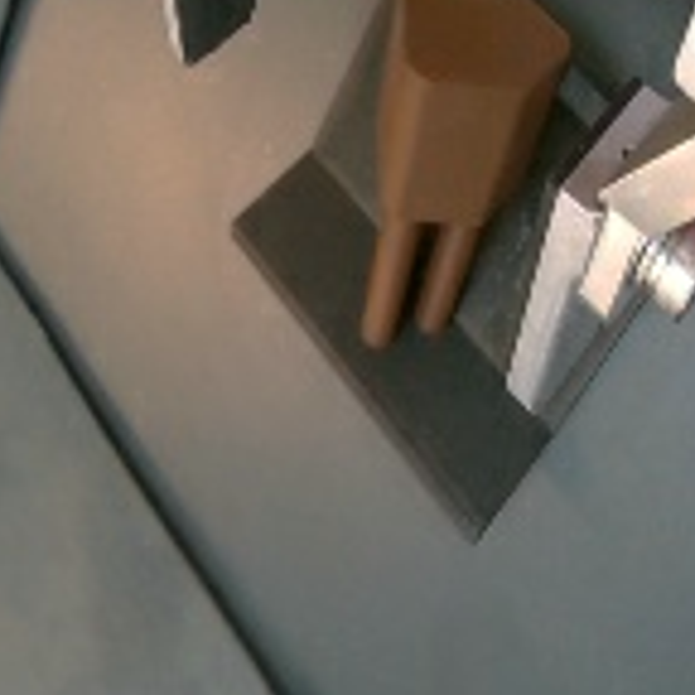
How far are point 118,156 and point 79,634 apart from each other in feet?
0.53

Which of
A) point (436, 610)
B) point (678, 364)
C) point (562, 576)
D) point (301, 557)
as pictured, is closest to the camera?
point (678, 364)

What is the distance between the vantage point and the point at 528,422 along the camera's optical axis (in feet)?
0.84

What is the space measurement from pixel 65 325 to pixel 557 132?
0.25 m

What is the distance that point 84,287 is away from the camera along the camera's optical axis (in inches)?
14.37

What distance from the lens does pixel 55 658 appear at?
324 mm

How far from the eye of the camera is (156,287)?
1.122 ft

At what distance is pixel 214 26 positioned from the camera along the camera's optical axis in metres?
0.16

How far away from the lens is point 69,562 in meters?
0.34

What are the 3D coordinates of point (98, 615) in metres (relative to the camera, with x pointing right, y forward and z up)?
(-0.110, 0.331, -0.088)

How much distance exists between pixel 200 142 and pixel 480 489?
16.4 cm

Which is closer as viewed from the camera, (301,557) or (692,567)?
(692,567)

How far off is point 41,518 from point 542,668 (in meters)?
0.22

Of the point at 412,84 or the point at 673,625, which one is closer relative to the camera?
the point at 412,84

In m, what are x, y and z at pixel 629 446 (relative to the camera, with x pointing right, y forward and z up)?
(0.093, 0.251, -0.024)

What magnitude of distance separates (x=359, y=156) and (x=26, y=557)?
203 millimetres

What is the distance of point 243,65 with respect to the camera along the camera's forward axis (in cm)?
30.5

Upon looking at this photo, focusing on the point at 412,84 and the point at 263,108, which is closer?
the point at 412,84

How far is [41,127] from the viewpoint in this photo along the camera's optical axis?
367mm

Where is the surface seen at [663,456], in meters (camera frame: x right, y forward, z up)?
(0.102, 0.246, -0.026)

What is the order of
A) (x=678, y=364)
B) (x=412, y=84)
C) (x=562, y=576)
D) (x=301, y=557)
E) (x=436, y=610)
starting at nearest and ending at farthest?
1. (x=412, y=84)
2. (x=678, y=364)
3. (x=562, y=576)
4. (x=436, y=610)
5. (x=301, y=557)

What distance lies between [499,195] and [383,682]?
0.567ft

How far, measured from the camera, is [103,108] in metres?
0.34
